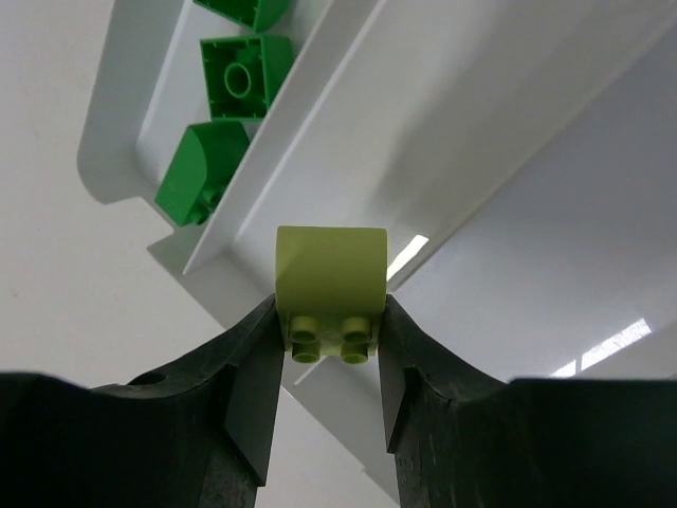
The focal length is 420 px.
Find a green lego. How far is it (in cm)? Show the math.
Pixel: (245, 68)
Edge pixels: (246, 36), (252, 118)
Span in pixels = √((252 - 246)² + (118 - 36)²) = 82 px
Real span ≈ 3.1 cm
Depth = focal length × real span / span in pixels = 420 × 3.1 / 82 = 15.9 cm
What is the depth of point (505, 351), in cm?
18.7
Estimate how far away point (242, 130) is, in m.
0.20
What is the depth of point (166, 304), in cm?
28.1
